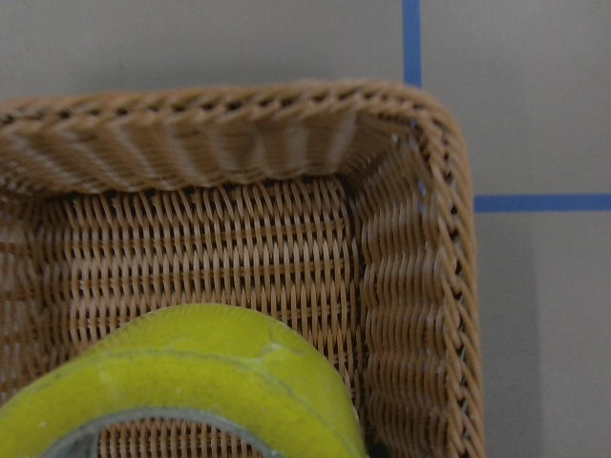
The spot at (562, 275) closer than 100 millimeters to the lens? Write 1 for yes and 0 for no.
0

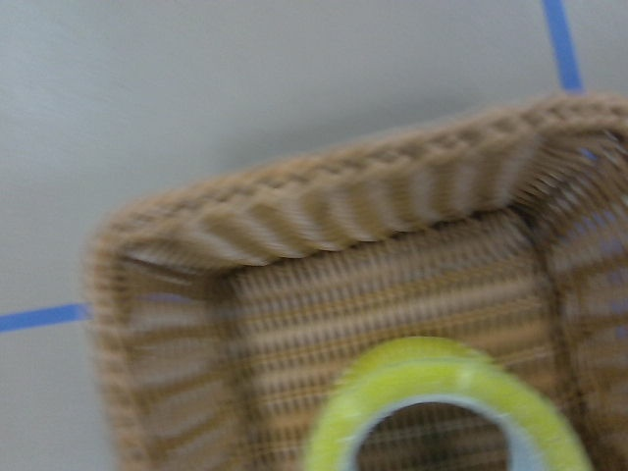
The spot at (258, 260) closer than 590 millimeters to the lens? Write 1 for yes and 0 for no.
1

